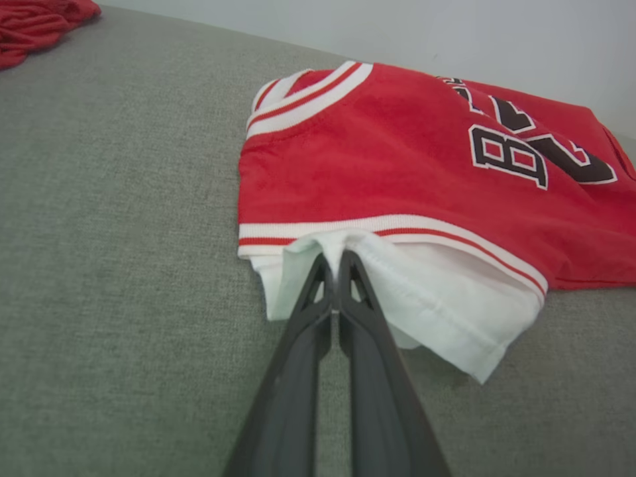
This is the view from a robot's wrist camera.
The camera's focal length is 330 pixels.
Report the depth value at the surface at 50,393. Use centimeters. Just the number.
10.3
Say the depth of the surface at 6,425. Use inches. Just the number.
3.8
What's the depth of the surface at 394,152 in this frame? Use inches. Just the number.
6.6
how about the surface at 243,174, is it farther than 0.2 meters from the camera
no
